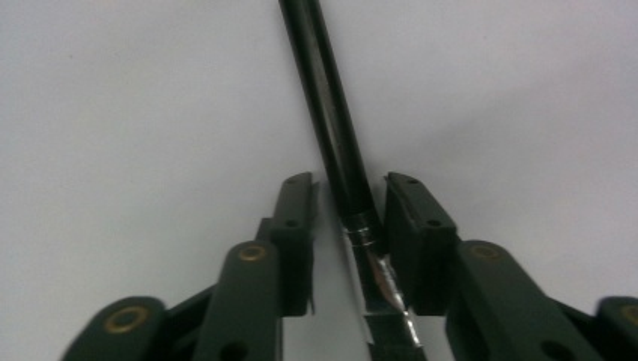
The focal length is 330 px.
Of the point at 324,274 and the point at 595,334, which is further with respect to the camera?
the point at 324,274

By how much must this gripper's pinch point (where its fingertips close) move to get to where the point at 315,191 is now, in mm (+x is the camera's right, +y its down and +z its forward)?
(-11, -4, -22)

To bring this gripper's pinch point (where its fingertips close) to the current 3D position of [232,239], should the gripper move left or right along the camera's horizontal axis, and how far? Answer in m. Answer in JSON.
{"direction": "left", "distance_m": 0.038}

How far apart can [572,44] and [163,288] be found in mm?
156

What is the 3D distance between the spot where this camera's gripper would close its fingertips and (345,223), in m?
0.027

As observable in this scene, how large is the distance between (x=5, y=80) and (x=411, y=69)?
129 mm

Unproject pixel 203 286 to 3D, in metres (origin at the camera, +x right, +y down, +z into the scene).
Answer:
(-0.039, 0.036, 0.109)

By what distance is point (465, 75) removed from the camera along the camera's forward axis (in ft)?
0.342

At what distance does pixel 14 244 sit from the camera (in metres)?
0.108

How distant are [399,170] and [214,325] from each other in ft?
0.247

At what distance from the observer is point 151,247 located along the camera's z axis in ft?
0.355

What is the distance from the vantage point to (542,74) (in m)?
0.104

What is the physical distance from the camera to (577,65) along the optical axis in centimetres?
10.4

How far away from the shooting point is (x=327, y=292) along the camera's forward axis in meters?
0.109

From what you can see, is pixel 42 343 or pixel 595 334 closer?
pixel 595 334

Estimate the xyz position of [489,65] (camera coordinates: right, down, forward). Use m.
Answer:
(0.054, -0.037, 0.104)

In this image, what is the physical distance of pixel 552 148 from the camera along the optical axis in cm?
10.6

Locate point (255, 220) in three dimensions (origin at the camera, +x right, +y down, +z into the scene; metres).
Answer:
(-0.021, 0.013, 0.108)

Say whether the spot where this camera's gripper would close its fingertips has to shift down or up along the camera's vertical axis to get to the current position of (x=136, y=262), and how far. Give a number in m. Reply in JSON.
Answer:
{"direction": "down", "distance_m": 0.020}

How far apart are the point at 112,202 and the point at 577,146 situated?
0.154 m

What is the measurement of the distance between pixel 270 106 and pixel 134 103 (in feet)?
0.143

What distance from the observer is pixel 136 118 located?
10.5 cm

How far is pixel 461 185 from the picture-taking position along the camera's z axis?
0.351ft

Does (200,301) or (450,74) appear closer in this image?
(200,301)

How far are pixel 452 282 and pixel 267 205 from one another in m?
0.061
